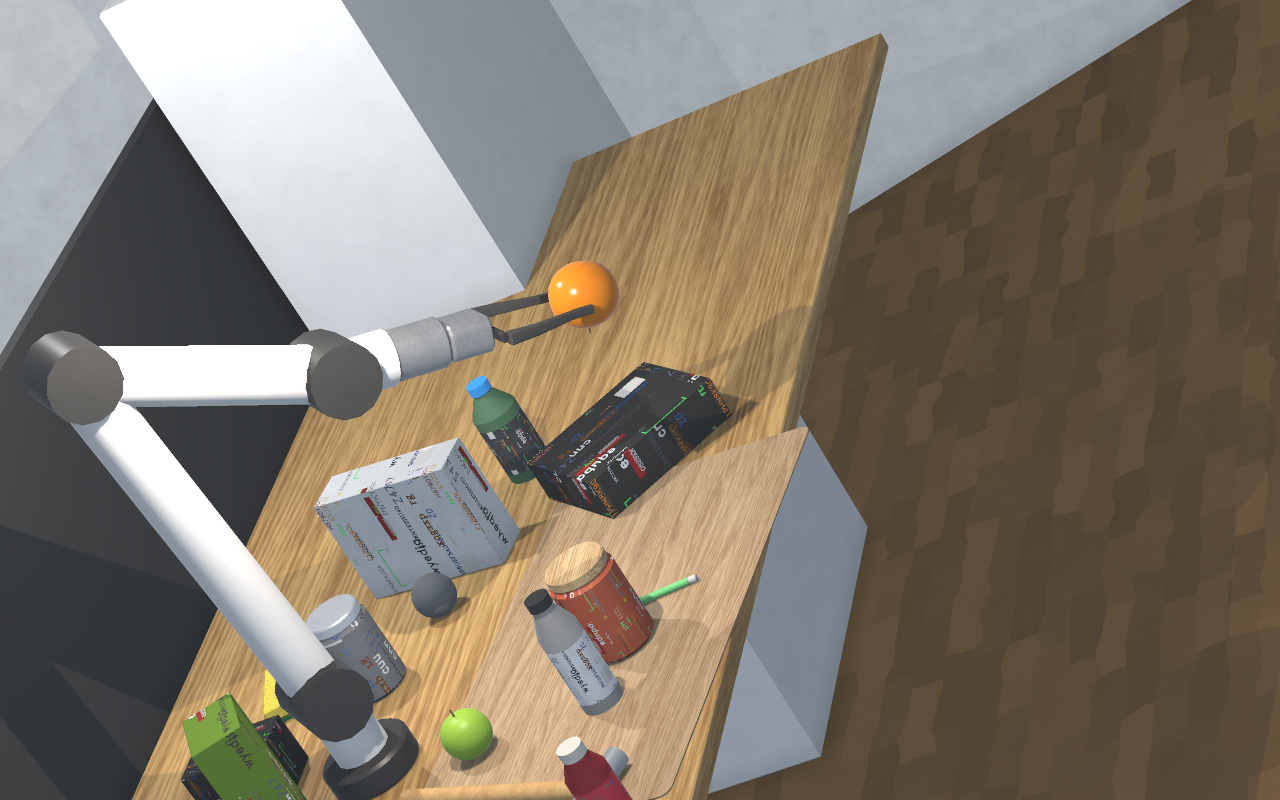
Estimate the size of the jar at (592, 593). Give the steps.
Physical size ≈ 14.1 cm
Edge pixels: (564, 551), (633, 653)
Apparent size = √((633 - 564)² + (653 - 551)²) = 123 px
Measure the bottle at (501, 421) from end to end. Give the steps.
Physical size ≈ 12.7 cm
Edge pixels: (474, 380), (527, 461)
Apparent size = √((527 - 474)² + (461 - 380)²) = 97 px
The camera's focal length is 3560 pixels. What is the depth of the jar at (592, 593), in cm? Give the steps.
Distance from the camera = focal length · physical size / apparent size = 3560 · 14.1 / 123 = 408.1 cm
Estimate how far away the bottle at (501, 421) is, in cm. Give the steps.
Distance from the camera = focal length · physical size / apparent size = 3560 · 12.7 / 97 = 466.1 cm
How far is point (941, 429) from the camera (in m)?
6.167
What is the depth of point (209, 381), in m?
3.945
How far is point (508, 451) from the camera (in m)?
4.583
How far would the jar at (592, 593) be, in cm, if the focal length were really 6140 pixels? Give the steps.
Distance from the camera = focal length · physical size / apparent size = 6140 · 14.1 / 123 = 703.9 cm
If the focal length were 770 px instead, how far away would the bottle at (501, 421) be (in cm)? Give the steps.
Distance from the camera = focal length · physical size / apparent size = 770 · 12.7 / 97 = 100.8 cm
